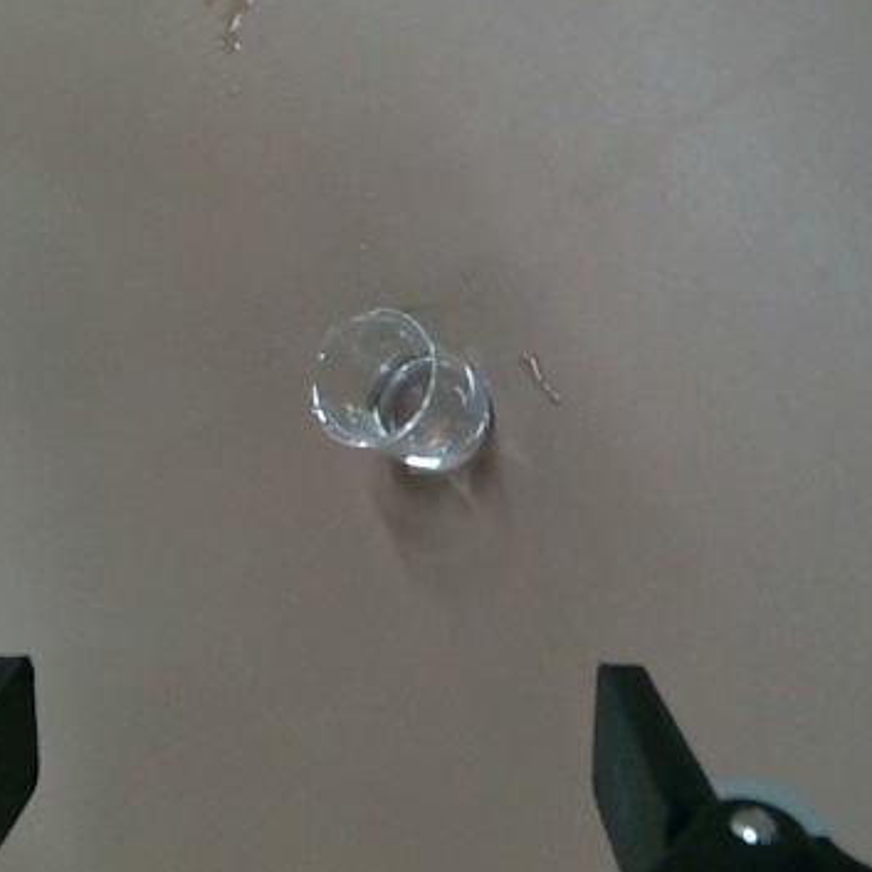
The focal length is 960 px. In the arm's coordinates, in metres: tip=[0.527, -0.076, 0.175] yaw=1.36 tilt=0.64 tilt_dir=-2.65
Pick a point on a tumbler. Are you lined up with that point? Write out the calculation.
Tumbler: pixel (403, 403)
Spot straight below the gripper: (590, 682)
Gap right in the image ≈ -0.064 m
Gap up in the image ≈ 0.105 m
Image right, in the arm's axes = (cos(yaw), sin(yaw)) = (cos(1.36), sin(1.36)) = (0.209, 0.978)
Image up, in the arm's axes = (-sin(yaw), cos(yaw)) = (-0.978, 0.209)
Move = gap right × image right + gap up × image up = -0.064 × (0.209, 0.978) + 0.105 × (-0.978, 0.209) = (-0.116, -0.041) m
Target = tip + move = (0.527, -0.076) + (-0.116, -0.041) = (0.411, -0.117) m
Length of the move = √((-0.116)² + (-0.041)²) = 0.123 m
Lined up (within 0.02 m)? 0.123 ≥ 0.02, so no
